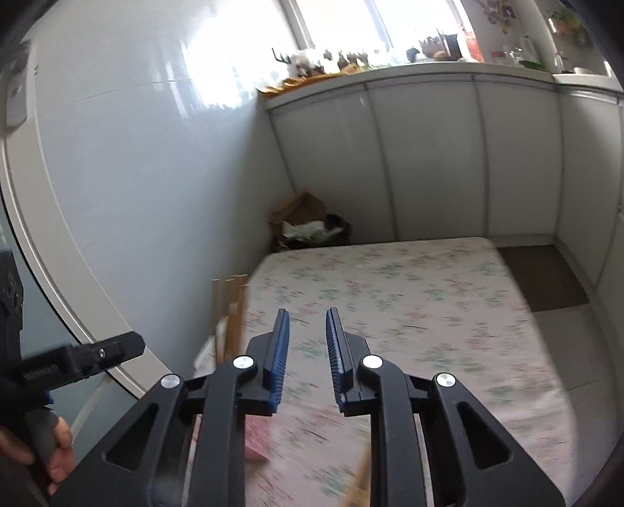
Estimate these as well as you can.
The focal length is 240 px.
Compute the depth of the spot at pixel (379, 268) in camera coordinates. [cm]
About 48.1 centimetres
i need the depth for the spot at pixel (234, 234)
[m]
About 0.677 metres
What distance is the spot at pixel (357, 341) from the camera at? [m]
About 0.095 metres
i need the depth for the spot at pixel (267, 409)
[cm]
About 6.3 centimetres
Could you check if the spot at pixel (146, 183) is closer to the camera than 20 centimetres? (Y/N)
N
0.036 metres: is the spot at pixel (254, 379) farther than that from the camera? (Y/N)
Y
